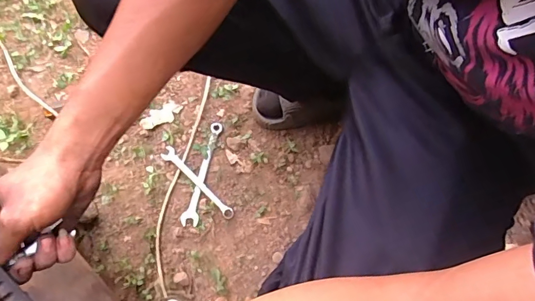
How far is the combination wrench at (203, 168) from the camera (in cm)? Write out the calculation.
Edge pixels: (220, 123), (185, 226)
Actual span across the line of sight ≈ 19.5 cm
Apparent span = √((220 − 185)² + (226 − 123)²) = 109 px
Focal length ≈ 410 px
Distance from the camera = focal length × actual span ÷ apparent span = 410 × 19.5 ÷ 109 = 73.3 cm
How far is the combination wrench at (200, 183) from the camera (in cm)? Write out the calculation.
Edge pixels: (166, 149), (233, 216)
Actual span across the line of sight ≈ 16.8 cm
Apparent span = √((233 − 166)² + (216 − 149)²) = 95 px
Distance from the camera = focal length × actual span ÷ apparent span = 410 × 16.8 ÷ 95 = 72.5 cm
